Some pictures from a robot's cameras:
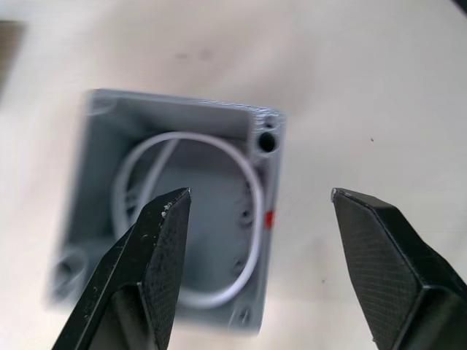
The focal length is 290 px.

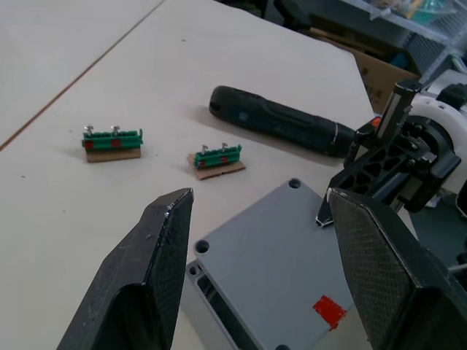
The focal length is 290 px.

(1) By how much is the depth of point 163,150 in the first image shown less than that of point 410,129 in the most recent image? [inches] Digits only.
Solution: 2.7
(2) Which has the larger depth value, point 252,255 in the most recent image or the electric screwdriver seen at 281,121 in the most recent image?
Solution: electric screwdriver seen at 281,121 in the most recent image
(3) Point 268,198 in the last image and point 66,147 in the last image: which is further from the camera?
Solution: point 66,147 in the last image
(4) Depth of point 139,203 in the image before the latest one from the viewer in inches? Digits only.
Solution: 4.7
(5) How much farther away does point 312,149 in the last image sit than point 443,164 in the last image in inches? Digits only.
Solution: 6.4
